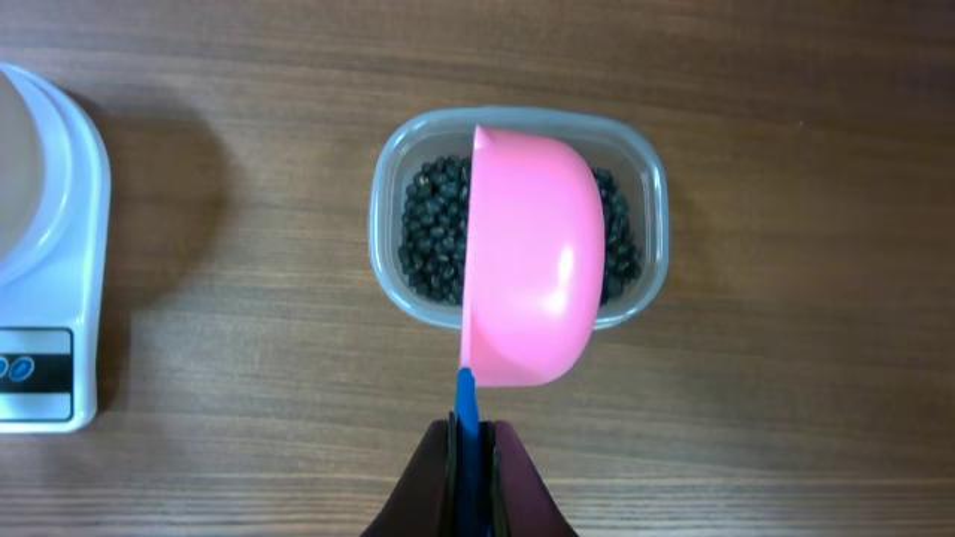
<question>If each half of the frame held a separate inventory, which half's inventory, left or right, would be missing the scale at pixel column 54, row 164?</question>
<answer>Right</answer>
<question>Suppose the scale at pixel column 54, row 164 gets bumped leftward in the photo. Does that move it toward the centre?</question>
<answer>No</answer>
